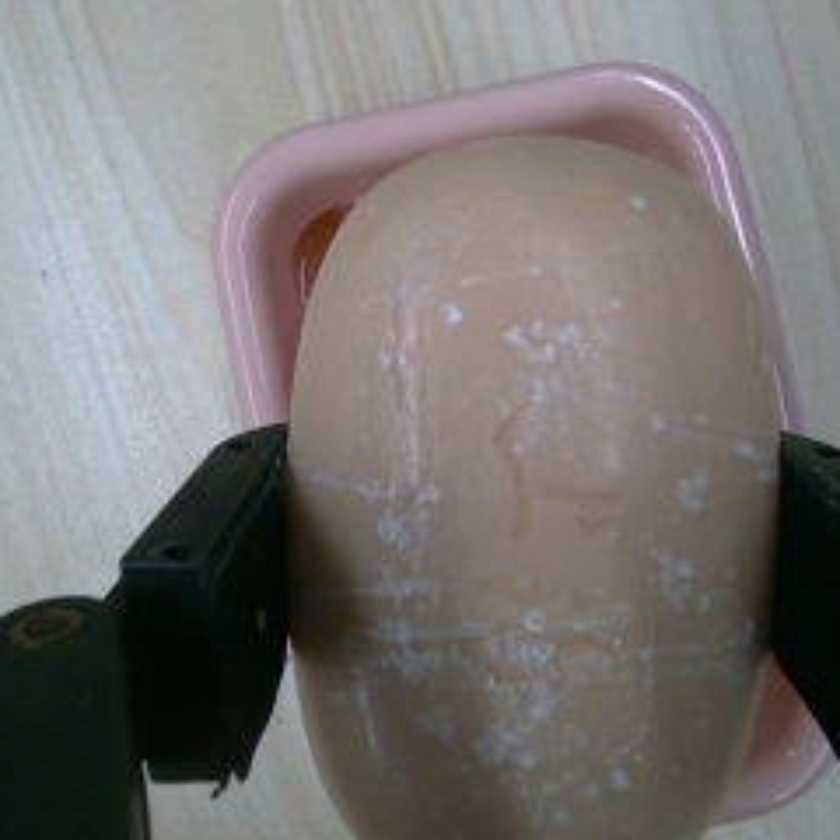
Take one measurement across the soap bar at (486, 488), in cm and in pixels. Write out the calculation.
Physical span ≈ 5.1 cm
Edges: (288, 488), (775, 488)
Span in the image = 775 - 288 = 487 px
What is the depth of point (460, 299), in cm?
7.3
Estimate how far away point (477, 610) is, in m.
0.072
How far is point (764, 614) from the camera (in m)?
0.082
